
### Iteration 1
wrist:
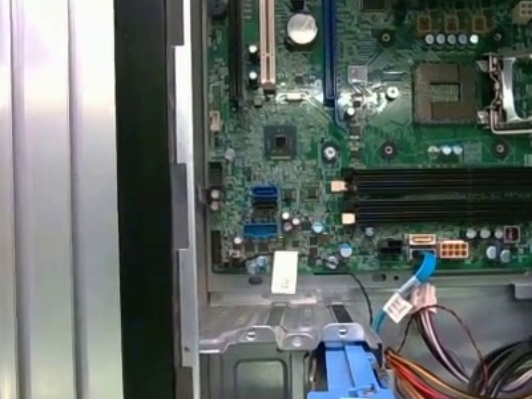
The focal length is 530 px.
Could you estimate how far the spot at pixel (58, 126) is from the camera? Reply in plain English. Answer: Roughly 38.3 cm from the viewpoint.
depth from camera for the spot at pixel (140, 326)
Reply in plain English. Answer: Somewhere near 19.4 cm.
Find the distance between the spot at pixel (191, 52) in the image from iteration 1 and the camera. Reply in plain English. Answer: The depth is 20.9 cm.

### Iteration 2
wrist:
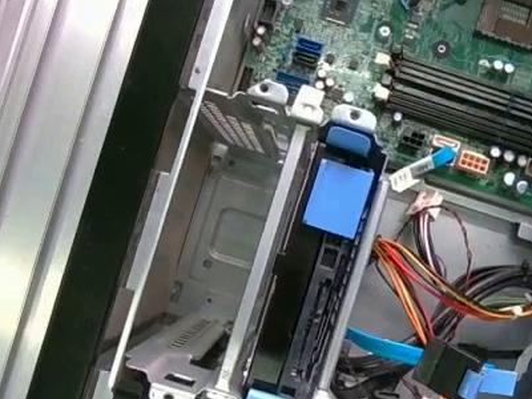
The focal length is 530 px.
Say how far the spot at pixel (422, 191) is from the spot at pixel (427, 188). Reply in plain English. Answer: Estimated: 0.5 cm.
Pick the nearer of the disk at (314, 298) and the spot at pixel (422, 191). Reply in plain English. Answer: The disk at (314, 298) sits closer.
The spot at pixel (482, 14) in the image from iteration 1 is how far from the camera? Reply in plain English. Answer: It's 34.7 cm away.
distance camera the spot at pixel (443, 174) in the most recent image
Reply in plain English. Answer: Approximately 33.9 cm.
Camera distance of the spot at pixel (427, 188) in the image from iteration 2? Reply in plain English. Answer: Its depth is about 34.8 cm.
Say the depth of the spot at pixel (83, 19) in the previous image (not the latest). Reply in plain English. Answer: Roughly 38.7 cm from the viewpoint.
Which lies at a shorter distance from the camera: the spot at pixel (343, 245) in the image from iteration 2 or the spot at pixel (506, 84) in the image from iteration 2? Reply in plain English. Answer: The spot at pixel (343, 245) in the image from iteration 2, I think.
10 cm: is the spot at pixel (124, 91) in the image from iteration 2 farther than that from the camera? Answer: Yes.
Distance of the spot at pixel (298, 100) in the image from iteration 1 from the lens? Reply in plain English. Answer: I'd say 35.4 cm.
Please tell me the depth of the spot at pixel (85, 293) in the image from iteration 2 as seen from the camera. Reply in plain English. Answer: Somewhere near 19.1 cm.
